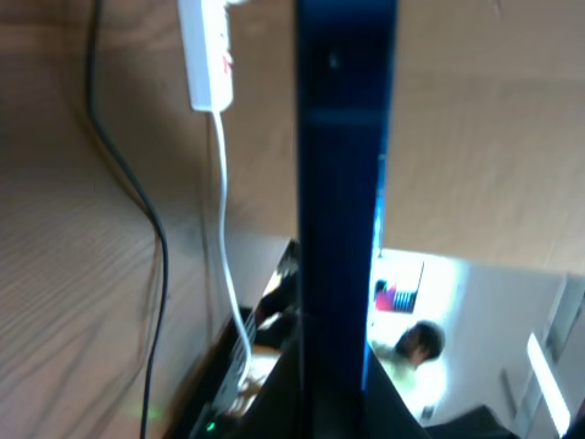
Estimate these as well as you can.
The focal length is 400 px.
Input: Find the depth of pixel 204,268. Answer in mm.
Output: 488mm
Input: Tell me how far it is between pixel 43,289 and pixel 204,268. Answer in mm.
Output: 235mm
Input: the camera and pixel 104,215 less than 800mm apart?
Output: yep
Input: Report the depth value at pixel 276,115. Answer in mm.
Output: 715mm
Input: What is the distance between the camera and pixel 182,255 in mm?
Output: 429mm
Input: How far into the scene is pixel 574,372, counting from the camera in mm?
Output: 3619mm
